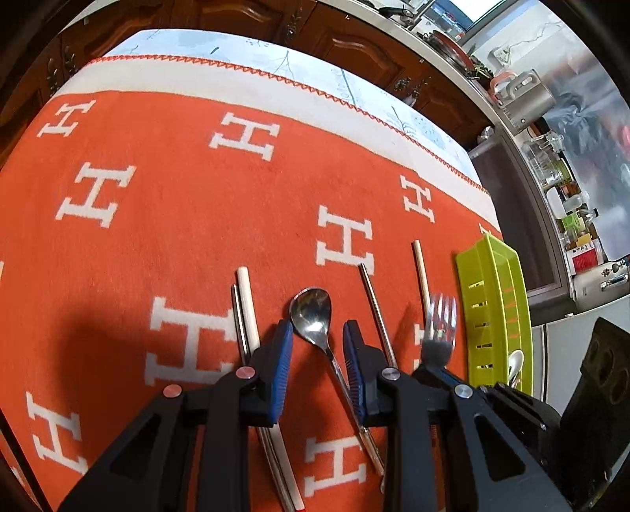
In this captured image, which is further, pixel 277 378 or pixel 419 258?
pixel 419 258

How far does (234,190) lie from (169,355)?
0.10 m

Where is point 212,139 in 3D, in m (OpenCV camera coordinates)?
(-0.071, -0.089, 0.142)

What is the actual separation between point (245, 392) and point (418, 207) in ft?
0.72

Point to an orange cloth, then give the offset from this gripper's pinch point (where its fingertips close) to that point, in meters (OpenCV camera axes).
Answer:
(197, 221), offset (-0.065, -0.060, -0.007)

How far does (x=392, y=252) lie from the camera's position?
7.19 inches

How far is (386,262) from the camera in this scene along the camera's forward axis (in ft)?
0.58

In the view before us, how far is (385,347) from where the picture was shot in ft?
0.49

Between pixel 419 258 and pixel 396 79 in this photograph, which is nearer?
pixel 419 258

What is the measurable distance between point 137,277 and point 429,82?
82.3cm

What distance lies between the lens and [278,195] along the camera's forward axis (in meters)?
0.15

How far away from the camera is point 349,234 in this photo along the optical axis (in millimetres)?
168

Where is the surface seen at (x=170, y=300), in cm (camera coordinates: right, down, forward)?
(-7.2, 1.7, 10.5)

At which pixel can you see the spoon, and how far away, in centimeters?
(311,311), 13.0 centimeters

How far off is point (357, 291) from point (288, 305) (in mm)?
49

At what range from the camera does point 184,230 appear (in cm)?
11.9

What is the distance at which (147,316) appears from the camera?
9.7cm

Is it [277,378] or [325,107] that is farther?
[325,107]

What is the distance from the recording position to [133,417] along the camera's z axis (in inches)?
2.98
